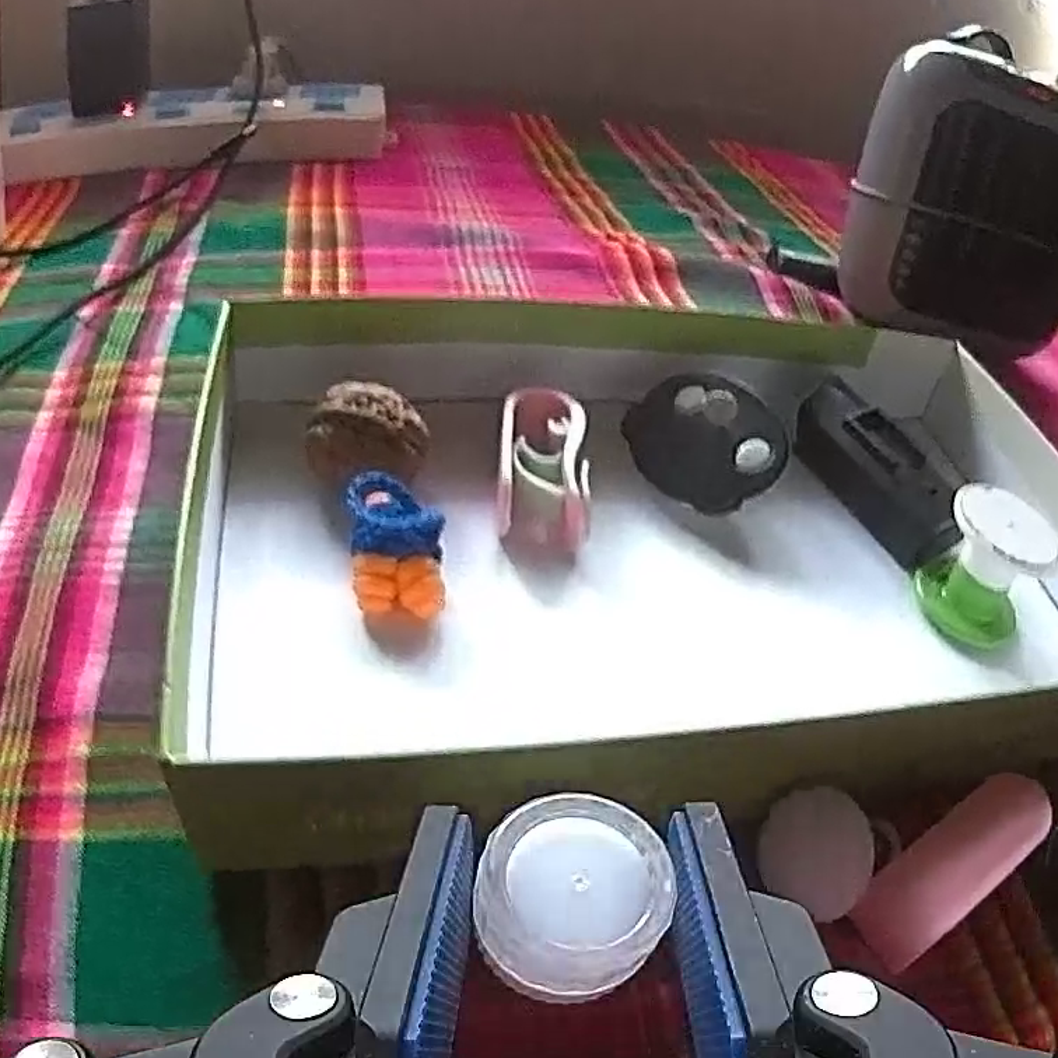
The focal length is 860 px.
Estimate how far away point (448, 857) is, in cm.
10.8
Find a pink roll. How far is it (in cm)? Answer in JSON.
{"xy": [955, 871], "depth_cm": 14.6}
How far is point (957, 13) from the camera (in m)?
0.547
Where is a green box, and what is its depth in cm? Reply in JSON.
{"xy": [640, 764], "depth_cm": 14.2}
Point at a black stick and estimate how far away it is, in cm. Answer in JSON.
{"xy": [875, 465], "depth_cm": 23.9}
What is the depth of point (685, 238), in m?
0.383
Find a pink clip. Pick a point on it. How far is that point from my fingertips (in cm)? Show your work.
Where the fingertips would meet: at (566, 834), depth ≈ 13.1 cm
Pink clip: at (545, 472), depth ≈ 21.8 cm
Ahead = object depth - fingertip depth = 21.8 - 13.1 = 8.7 cm
Right of the fingertips ≈ -0.6 cm
Down from the fingertips ≈ -7.0 cm
Distance = √(ahead² + right² + down²) = √(8.7² + (-0.6)² + (-7.0)²) = 11.2 cm
